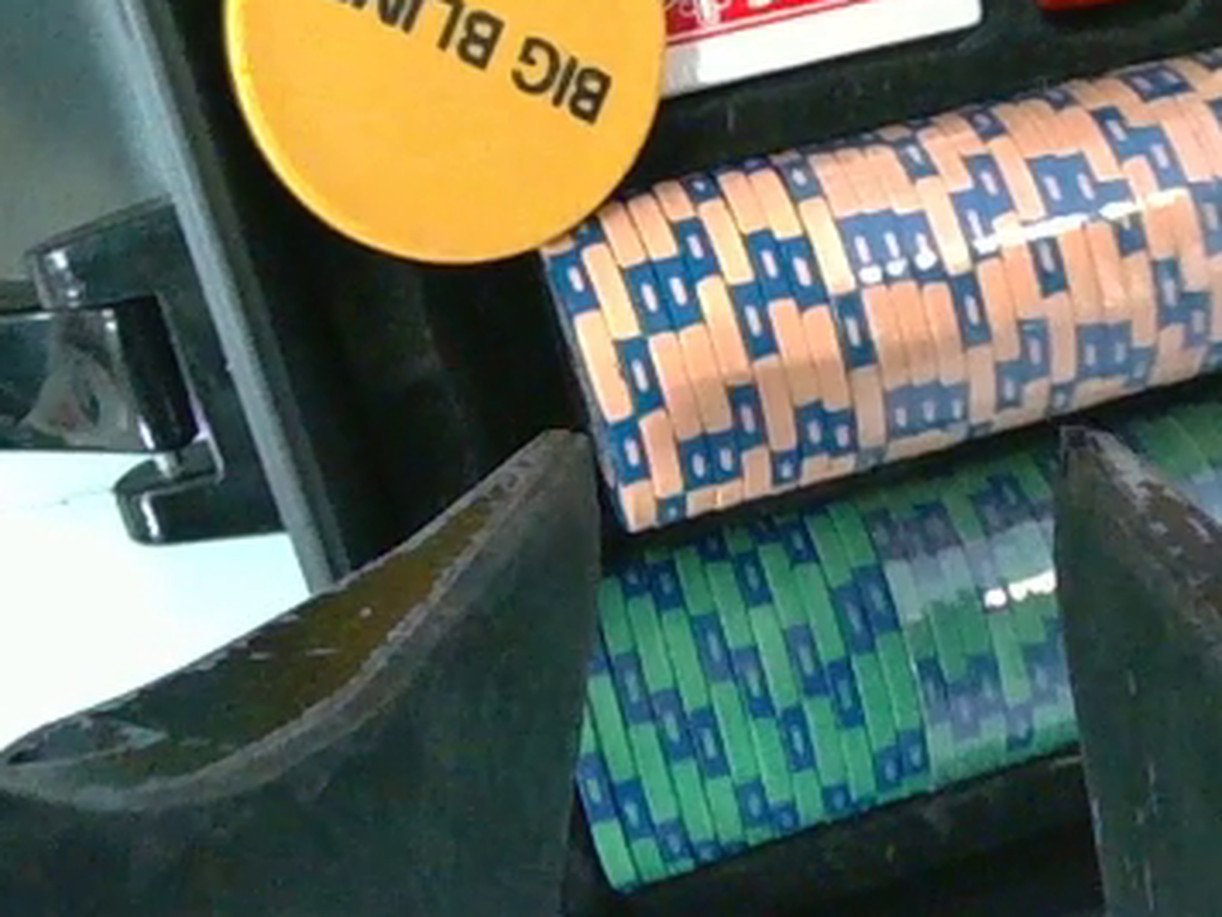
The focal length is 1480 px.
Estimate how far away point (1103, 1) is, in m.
0.184
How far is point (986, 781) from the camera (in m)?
0.186
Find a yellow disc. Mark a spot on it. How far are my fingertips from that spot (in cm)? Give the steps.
Where the fingertips would meet: pixel (824, 461), depth ≈ 14.9 cm
Yellow disc: pixel (447, 1), depth ≈ 15.3 cm
Ahead = object depth - fingertip depth = 15.3 - 14.9 = 0.4 cm
Right of the fingertips ≈ -3.9 cm
Down from the fingertips ≈ -4.7 cm
Distance = √(ahead² + right² + down²) = √(0.4² + (-3.9)² + (-4.7)²) = 6.1 cm
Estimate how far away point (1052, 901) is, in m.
0.185
